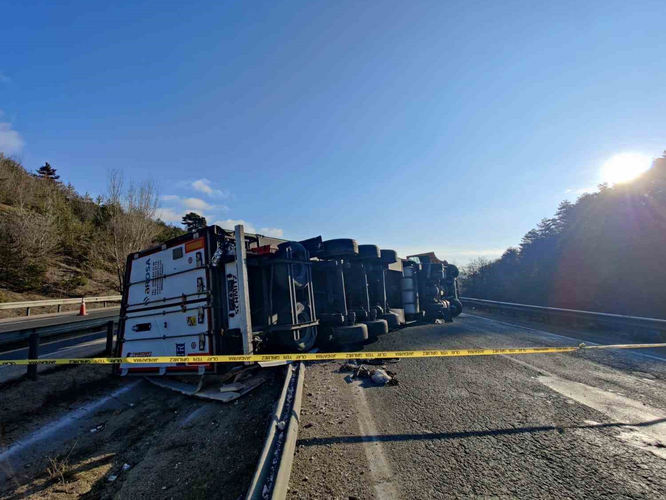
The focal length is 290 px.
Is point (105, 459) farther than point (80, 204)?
No

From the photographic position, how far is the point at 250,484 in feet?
6.55

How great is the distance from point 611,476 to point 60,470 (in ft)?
15.9

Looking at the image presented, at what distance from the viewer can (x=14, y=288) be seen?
57.9ft

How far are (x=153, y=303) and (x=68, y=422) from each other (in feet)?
6.63

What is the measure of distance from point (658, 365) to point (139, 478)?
8.03 m

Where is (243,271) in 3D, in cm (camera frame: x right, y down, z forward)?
(-138, 34, 444)

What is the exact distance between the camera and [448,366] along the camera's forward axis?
5.12 meters

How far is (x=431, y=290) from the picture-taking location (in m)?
10.2

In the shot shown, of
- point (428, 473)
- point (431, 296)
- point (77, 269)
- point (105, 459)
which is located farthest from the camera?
point (77, 269)

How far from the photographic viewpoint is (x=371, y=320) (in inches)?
266

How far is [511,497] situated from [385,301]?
5.70m

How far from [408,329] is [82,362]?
25.3 feet

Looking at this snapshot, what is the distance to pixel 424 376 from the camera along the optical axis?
15.2 feet

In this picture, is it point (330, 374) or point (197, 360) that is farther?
point (330, 374)

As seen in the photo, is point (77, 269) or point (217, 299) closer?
point (217, 299)

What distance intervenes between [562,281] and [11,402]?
25559 mm

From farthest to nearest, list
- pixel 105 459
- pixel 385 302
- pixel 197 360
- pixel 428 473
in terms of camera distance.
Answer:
pixel 385 302
pixel 197 360
pixel 105 459
pixel 428 473

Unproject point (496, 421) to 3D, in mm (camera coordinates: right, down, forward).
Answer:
(1794, 1887, 3086)

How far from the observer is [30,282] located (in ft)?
60.1

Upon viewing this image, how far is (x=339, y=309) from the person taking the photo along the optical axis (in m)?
6.35

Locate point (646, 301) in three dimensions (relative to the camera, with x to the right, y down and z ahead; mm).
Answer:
(14913, 2489, 13488)

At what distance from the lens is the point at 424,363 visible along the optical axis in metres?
5.38
